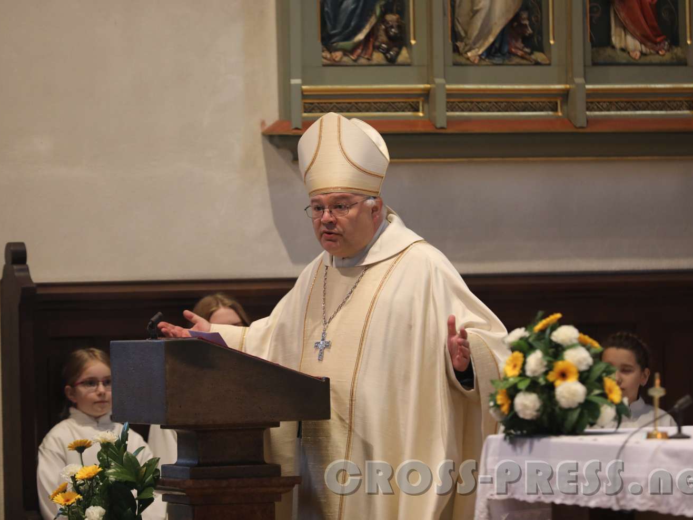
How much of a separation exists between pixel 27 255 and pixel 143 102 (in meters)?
1.15

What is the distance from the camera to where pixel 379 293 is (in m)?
10.1

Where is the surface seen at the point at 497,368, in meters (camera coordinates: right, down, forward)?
(0.60, 0.43, 9.23)

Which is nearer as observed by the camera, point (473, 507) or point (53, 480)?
point (473, 507)

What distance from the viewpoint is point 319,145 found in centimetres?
1043

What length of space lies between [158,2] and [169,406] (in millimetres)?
6185

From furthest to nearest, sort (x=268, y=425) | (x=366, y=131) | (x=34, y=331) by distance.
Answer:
(x=34, y=331)
(x=366, y=131)
(x=268, y=425)

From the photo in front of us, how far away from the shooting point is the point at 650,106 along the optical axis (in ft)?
47.4

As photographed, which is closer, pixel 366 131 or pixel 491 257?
pixel 366 131

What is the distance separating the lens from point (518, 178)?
14234 mm

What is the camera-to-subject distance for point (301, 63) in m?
13.7

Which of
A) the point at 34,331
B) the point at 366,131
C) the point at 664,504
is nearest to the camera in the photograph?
the point at 664,504

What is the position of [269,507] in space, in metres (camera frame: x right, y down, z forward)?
(-0.29, 0.93, 8.66)

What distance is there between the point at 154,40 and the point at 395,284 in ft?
13.8

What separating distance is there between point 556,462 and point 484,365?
2198mm

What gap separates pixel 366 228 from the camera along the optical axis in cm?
1020

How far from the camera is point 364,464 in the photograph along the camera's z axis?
31.5ft

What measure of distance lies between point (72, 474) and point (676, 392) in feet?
18.1

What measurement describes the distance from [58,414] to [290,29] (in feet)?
8.78

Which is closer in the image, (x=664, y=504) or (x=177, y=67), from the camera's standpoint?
(x=664, y=504)

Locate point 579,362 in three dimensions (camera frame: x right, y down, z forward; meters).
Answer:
(0.74, 0.32, 7.29)

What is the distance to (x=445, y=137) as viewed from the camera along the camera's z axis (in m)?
13.9

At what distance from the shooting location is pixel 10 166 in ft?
44.1
